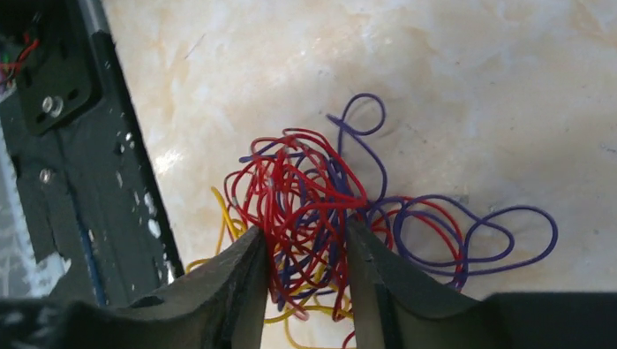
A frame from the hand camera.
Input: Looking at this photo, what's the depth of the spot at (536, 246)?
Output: 0.163m
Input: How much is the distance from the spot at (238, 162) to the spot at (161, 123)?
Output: 0.065m
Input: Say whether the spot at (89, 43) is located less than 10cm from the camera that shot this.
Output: No
